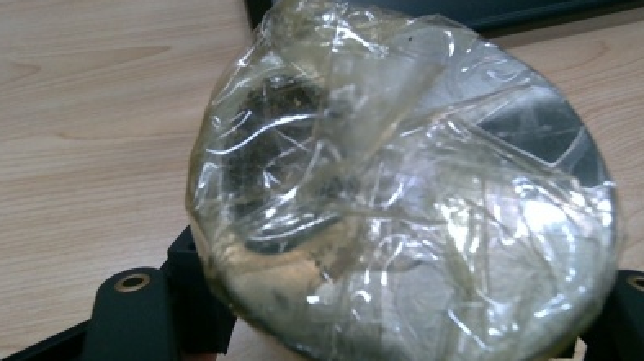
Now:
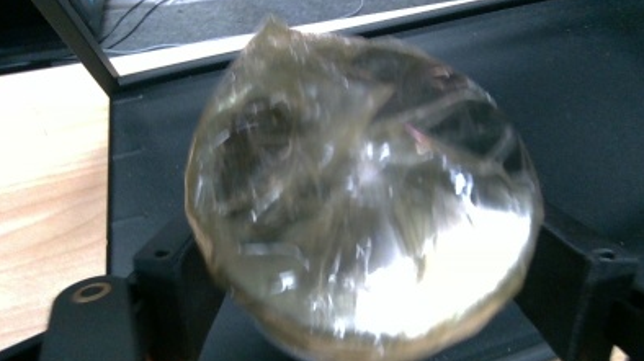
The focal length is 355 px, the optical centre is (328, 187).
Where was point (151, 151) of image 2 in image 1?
out of view
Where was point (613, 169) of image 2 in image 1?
out of view
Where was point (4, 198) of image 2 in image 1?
out of view
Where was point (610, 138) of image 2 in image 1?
out of view
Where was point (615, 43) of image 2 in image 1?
out of view
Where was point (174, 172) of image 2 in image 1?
out of view
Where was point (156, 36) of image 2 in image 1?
out of view
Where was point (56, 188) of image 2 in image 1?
out of view
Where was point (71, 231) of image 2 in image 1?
out of view
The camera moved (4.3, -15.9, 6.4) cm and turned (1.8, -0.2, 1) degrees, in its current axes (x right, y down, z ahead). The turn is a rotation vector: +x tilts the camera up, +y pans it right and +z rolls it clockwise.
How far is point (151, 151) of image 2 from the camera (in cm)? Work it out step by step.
Same point in image 1: out of view, so can't triangulate
Depth by eye ≈ 18.5 cm
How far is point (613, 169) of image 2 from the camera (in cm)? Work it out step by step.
Same point in image 1: out of view, so can't triangulate
Depth by eye ≈ 18.1 cm
